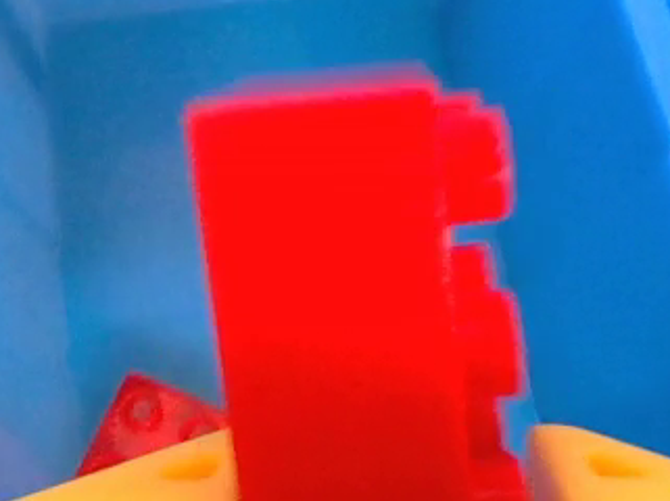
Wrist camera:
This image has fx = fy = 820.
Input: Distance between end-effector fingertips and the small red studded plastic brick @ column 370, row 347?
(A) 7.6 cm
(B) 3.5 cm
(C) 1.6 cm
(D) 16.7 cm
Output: B
